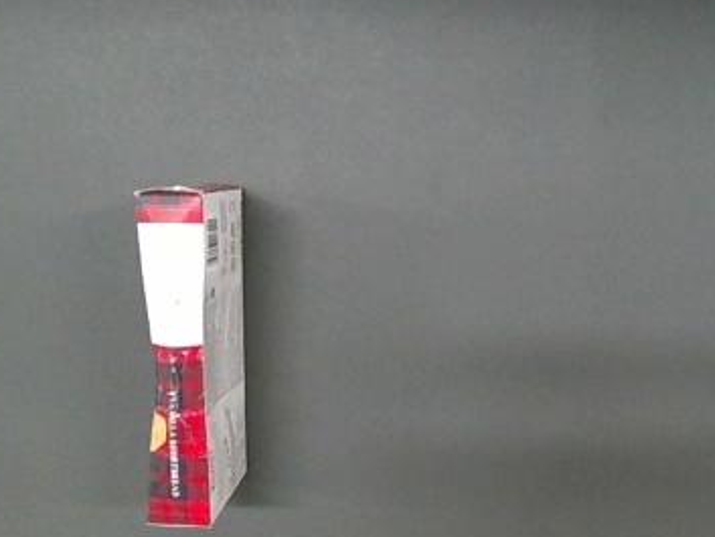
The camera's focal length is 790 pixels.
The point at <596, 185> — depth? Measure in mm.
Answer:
around 519 millimetres
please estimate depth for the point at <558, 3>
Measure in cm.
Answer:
around 50.8 centimetres
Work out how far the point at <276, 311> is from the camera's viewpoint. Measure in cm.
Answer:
around 54.7 centimetres
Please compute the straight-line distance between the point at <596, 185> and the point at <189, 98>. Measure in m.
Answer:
around 0.274 metres
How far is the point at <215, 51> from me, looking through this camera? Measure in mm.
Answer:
around 530 millimetres
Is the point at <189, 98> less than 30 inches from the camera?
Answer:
yes
